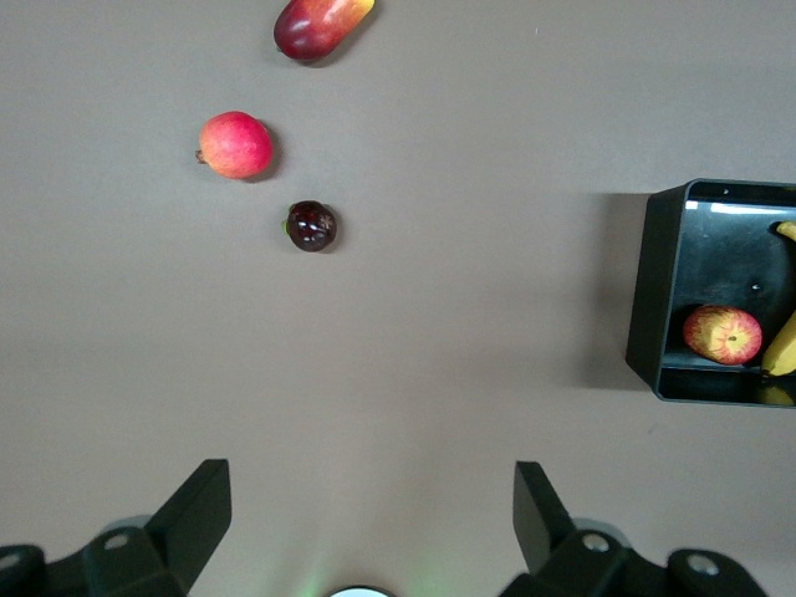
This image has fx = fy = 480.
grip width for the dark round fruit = 2.3 inches.
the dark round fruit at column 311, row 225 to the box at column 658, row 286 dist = 15.8 inches.
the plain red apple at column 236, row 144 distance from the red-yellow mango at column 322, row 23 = 6.4 inches.
